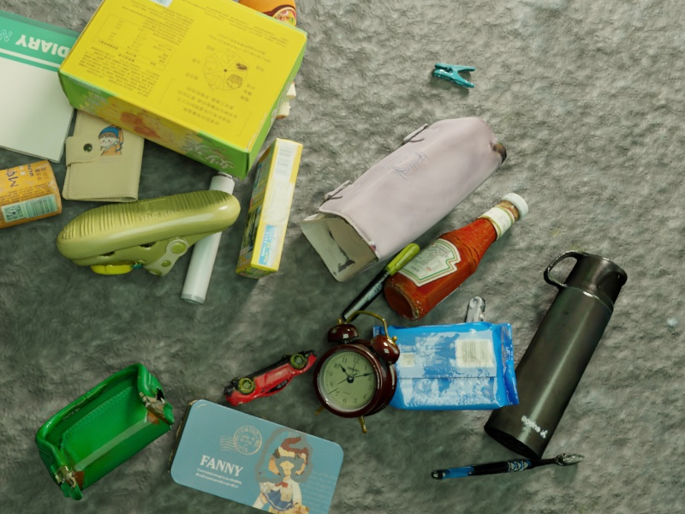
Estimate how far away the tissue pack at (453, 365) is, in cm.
86.4
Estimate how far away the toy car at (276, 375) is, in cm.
83.2
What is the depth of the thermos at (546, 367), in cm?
90.8
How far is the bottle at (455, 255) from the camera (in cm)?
90.5
